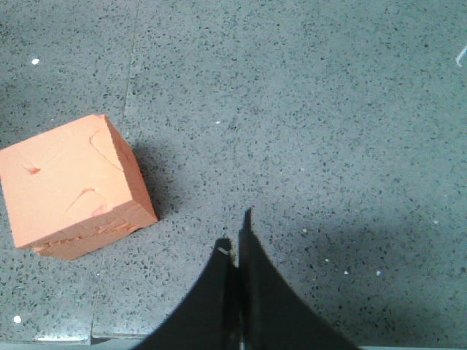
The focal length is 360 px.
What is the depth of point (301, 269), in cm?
23.3
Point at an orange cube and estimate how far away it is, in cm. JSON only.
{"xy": [76, 197], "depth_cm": 19.4}
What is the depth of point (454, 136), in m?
0.262
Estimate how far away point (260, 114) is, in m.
0.275
